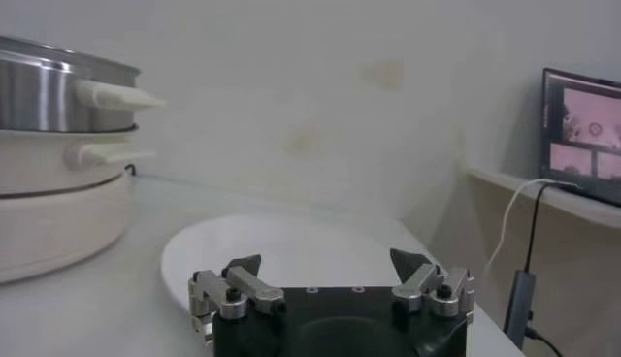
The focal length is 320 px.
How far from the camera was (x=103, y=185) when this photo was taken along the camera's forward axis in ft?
1.193

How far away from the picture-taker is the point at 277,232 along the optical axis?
0.521m

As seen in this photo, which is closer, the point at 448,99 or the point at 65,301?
the point at 65,301

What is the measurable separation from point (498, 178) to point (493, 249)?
0.853 ft

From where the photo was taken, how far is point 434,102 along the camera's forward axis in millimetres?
735

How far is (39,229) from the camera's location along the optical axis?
0.302 meters

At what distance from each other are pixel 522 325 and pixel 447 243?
351 mm

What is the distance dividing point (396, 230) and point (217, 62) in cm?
52.4

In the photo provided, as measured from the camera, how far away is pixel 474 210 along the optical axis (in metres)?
0.808

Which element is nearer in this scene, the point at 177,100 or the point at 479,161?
the point at 177,100

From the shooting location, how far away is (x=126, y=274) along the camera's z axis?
356mm

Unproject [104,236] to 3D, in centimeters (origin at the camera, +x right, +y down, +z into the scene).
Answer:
(-24.8, 6.1, 37.6)

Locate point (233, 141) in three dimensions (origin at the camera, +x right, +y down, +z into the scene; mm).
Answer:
(-177, -96, 710)

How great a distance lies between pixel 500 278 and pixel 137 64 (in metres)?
0.976

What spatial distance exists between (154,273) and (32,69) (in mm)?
230

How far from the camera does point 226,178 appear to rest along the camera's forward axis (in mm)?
727

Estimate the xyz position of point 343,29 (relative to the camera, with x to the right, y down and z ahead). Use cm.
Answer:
(6.6, -33.1, 68.0)

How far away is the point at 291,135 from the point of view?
28.31 inches

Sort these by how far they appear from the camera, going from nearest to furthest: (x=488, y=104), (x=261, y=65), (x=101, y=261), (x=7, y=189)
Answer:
(x=7, y=189) → (x=101, y=261) → (x=261, y=65) → (x=488, y=104)

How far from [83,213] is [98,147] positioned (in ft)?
0.254

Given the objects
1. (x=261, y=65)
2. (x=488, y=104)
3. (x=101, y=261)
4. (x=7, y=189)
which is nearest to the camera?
(x=7, y=189)

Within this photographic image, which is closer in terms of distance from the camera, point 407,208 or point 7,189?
point 7,189

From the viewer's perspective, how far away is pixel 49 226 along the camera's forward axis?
0.308m
